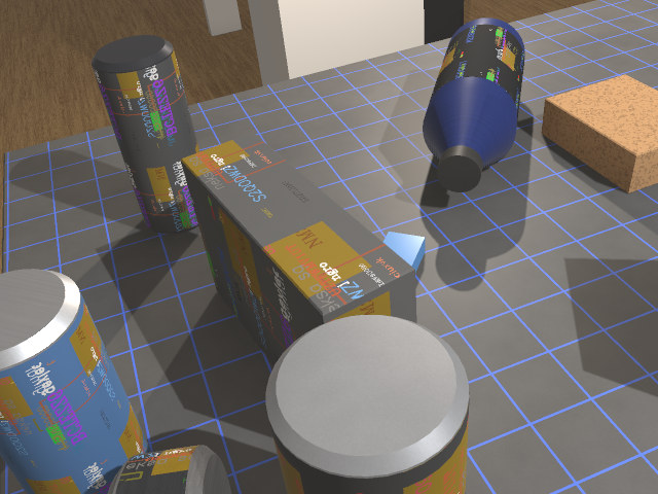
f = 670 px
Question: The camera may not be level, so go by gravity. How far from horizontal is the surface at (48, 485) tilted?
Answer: 90 deg

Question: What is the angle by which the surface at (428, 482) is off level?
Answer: 90 deg

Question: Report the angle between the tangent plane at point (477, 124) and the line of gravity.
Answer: 53 deg

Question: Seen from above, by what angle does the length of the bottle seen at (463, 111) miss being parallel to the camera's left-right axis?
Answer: 75 deg

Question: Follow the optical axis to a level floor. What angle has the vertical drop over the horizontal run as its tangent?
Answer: 38 deg

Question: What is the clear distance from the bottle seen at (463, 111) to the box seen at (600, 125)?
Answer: 19 millimeters

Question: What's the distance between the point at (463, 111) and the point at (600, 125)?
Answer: 107 millimeters

